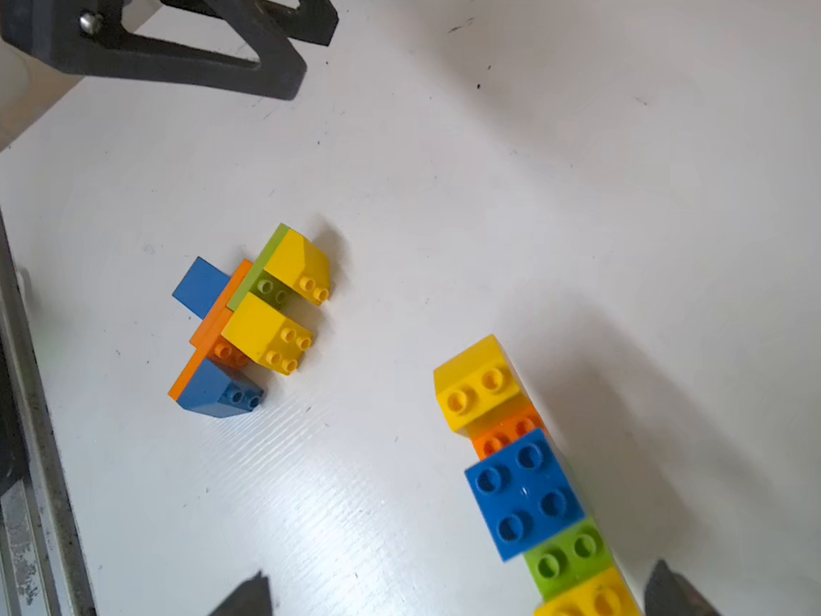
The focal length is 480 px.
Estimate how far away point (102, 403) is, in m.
0.365
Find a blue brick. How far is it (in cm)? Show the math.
Location: (520, 482)
Opposite edges: (482, 514), (564, 473)
Size in pixels = √((564 - 482)² + (514 - 473)²) = 92 px
True size ≈ 3.2 cm
Distance = focal length × true size / size in pixels = 480 × 3.2 / 92 = 16.7 cm
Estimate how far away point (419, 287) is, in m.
0.315
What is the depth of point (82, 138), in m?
0.482
